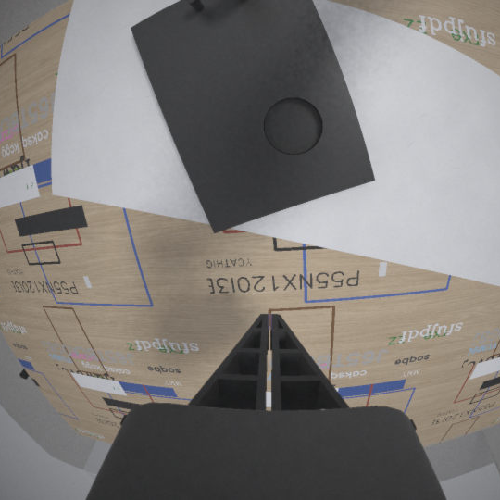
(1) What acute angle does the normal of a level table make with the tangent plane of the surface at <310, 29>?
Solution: 90 deg
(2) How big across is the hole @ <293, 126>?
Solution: 4.9 centimetres
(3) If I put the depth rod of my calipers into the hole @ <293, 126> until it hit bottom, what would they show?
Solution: 1.0 centimetres
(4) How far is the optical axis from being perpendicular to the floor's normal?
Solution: 64 deg
